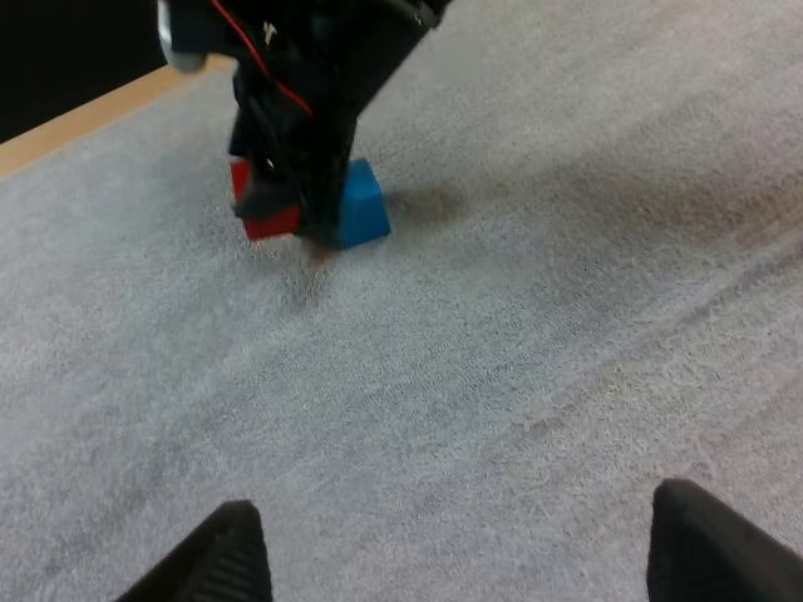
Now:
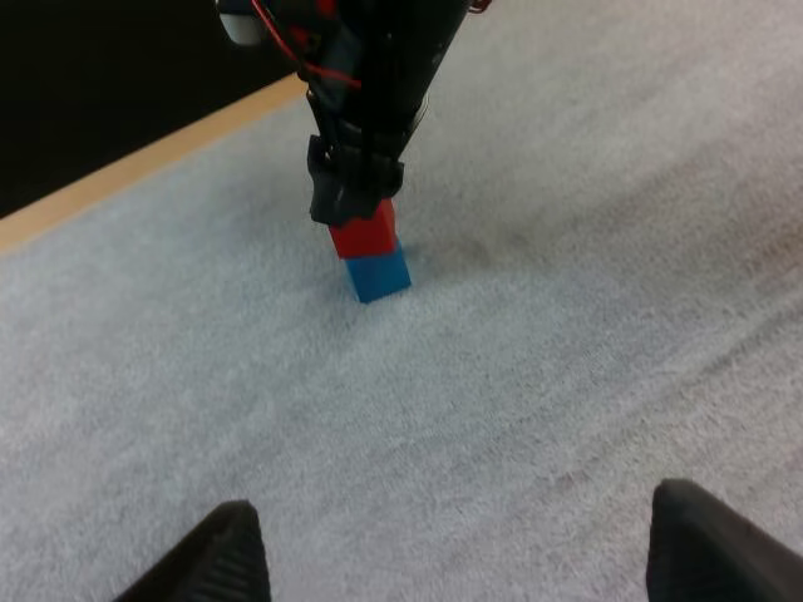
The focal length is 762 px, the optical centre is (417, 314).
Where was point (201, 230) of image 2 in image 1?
[176, 172]
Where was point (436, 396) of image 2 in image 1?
[413, 343]
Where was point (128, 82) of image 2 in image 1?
[103, 20]
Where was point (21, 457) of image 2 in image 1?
out of view
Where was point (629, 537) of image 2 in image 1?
[601, 482]
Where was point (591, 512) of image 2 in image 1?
[565, 458]
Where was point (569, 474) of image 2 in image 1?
[544, 421]
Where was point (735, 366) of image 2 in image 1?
[713, 317]
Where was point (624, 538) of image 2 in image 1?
[596, 483]
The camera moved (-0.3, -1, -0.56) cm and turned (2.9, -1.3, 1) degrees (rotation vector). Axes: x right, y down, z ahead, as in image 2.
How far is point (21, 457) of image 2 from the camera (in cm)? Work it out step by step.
Same point in image 1: out of view, so can't triangulate
Estimated depth ≈ 50.6 cm
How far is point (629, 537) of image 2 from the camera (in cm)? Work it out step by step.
Same point in image 1: (601, 482)
Lens distortion: small
With the camera's turn undone = (601, 482) rotated by (-2.9, 1.3, -1) degrees = (625, 521)
Disparity in y = 521 - 537 = -16 px
Pixels from centre = 521 - 314 = 207 px
Depth = (focal length × move down - pixels from centre × move ahead) / disparity = (762 × (-1) - 207 × (-0.56)) / (-16) = (-762 - (-115.92)) / (-16) = -646.08 / (-16) = 40.4 cm
